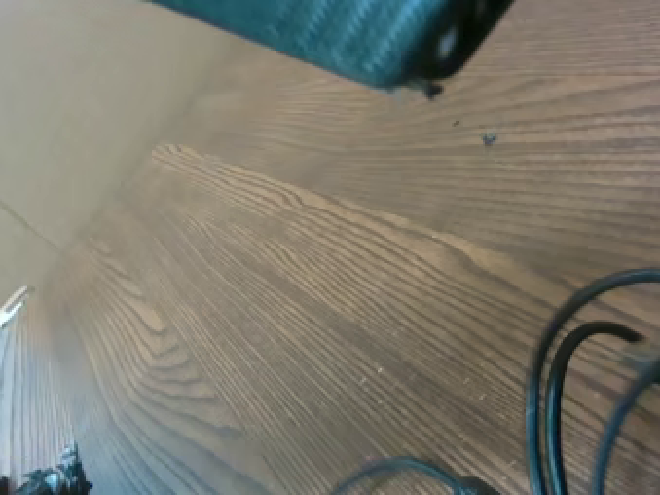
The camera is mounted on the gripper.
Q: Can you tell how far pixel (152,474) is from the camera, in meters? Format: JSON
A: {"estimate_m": 0.403}
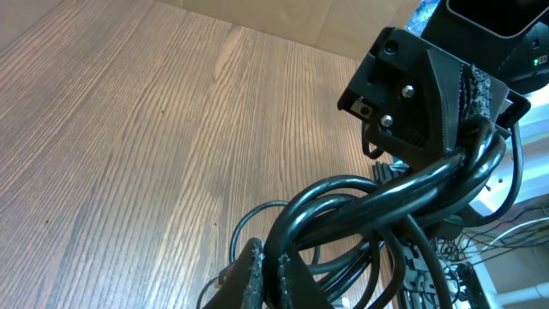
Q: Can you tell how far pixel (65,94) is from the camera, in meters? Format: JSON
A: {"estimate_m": 0.488}
